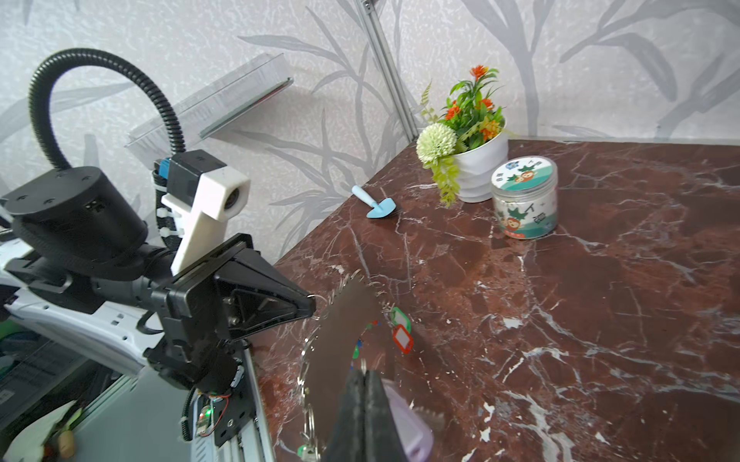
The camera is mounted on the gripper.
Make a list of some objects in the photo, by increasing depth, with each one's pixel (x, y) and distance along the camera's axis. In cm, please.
1. clear jar with lid: [524, 189], 35.1 cm
2. artificial flower plant: [470, 119], 43.7 cm
3. white flower pot: [476, 166], 43.9 cm
4. light blue toy shovel: [382, 209], 63.4 cm

